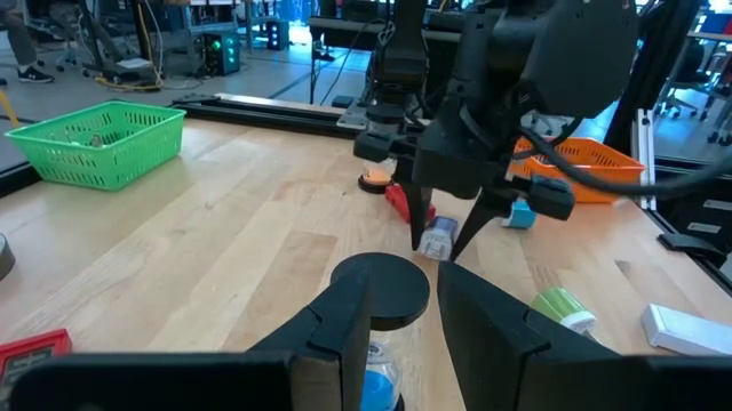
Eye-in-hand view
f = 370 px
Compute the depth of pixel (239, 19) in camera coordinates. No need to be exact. 455 cm.
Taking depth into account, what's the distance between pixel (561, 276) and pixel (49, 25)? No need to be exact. 463 cm.
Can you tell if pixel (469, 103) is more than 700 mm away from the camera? No.
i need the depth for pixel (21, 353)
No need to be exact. 22 cm.
